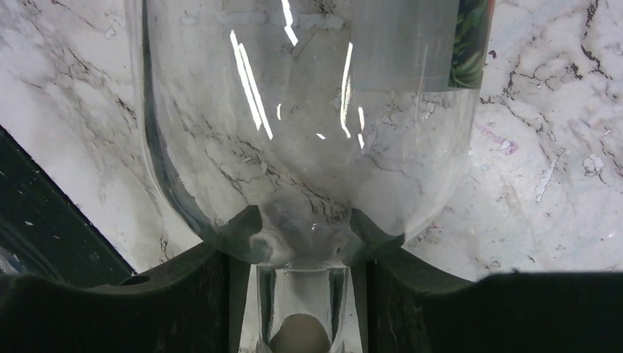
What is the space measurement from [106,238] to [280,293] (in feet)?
0.353

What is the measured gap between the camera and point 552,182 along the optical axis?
0.436ft

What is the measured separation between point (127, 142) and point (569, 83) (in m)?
0.200

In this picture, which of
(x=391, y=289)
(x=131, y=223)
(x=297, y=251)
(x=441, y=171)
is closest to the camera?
(x=391, y=289)

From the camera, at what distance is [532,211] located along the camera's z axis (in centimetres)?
13.7

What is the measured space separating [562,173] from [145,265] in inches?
8.32

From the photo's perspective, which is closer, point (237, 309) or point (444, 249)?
point (237, 309)

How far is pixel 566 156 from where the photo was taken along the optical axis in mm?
130

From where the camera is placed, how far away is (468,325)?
0.041 m

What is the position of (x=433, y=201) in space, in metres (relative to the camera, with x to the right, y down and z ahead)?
(0.054, 0.011, 0.143)

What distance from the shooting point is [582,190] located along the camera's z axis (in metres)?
0.132

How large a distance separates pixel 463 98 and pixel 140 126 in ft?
0.493

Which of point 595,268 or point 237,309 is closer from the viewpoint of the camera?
point 237,309

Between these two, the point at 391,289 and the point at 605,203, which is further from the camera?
the point at 605,203

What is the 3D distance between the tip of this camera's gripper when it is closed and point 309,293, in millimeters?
36

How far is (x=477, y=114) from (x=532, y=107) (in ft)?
0.068

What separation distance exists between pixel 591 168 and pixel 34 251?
295 millimetres

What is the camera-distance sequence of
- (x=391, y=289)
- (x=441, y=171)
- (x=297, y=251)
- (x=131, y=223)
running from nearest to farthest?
(x=391, y=289) < (x=297, y=251) < (x=441, y=171) < (x=131, y=223)

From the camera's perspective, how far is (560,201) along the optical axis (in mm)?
134

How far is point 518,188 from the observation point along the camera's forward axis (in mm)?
136

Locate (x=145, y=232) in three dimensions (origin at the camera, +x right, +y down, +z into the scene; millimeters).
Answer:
(-92, 29, 174)

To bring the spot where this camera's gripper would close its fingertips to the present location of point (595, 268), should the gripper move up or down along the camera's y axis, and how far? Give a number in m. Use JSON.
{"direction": "down", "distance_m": 0.021}

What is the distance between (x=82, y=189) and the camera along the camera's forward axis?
0.174 metres

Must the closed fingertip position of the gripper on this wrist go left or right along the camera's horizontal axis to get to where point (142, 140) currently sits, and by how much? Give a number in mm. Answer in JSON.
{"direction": "left", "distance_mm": 81}

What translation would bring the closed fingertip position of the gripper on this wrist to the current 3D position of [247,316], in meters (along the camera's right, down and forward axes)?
(-0.032, 0.058, 0.028)

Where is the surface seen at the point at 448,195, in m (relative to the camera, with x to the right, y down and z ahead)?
(0.060, 0.007, 0.142)

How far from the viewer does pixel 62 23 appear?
15.2 centimetres
